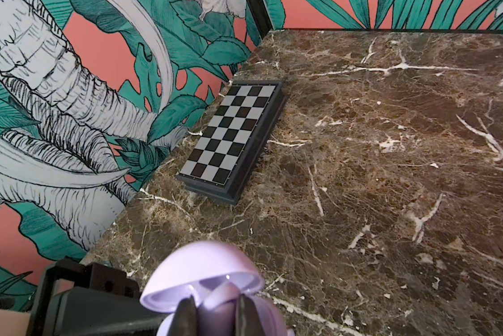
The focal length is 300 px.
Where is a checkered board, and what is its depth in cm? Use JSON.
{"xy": [216, 169], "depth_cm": 53.3}
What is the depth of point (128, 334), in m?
0.14
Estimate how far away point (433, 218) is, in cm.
36.5
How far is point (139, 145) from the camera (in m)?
0.69
